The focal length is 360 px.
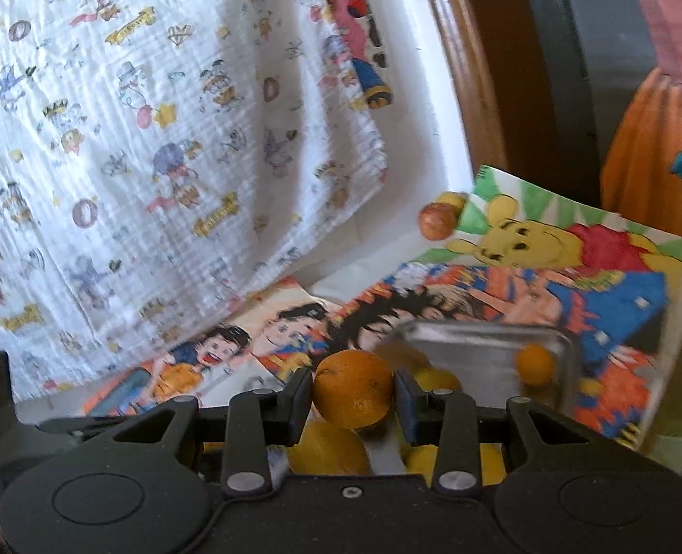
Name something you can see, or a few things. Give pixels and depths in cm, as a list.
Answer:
- orange (352,388): 12.8 cm

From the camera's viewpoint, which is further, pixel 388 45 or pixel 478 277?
pixel 388 45

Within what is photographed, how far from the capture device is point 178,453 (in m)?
0.064

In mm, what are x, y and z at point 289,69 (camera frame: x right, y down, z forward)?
(-76, -301, 460)

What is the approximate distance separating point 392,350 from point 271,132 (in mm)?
345

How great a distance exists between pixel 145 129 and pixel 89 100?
9.1 centimetres

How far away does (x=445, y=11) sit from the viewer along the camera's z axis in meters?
0.465

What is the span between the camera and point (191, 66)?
1.216 ft

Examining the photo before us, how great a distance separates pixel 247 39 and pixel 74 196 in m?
0.297

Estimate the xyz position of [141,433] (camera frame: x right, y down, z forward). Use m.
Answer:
(-0.049, 0.037, 0.072)

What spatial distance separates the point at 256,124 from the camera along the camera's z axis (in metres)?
0.439

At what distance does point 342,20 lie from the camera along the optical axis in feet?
1.583

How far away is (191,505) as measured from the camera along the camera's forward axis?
4.5cm

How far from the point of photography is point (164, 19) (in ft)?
1.099

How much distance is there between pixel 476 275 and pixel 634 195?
1.505ft

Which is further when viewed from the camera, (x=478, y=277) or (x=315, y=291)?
(x=315, y=291)

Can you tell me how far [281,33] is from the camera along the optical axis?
43.7 centimetres

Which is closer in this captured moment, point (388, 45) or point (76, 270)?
point (76, 270)
